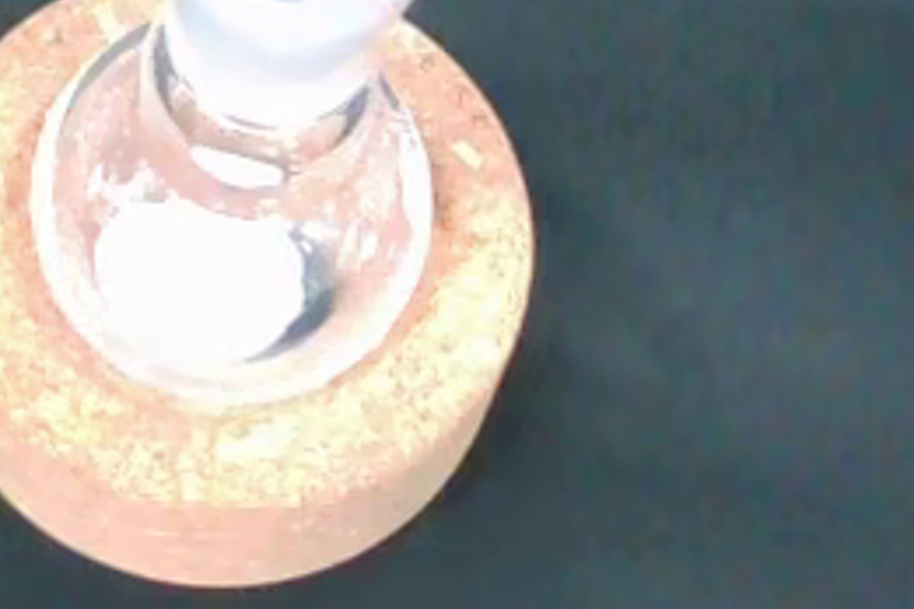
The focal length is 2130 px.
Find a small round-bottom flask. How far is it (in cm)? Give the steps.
Position in the image: (229, 187)
Edge pixels: (47, 120), (411, 120)
Size in the image = 411 - 47 = 364 px
Physical size: about 4.5 cm
Distance = focal length * physical size / size in the image = 2130 * 4.5 / 364 = 26.3 cm
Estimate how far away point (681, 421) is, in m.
0.296
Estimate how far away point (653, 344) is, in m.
0.300
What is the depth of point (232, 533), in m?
0.263
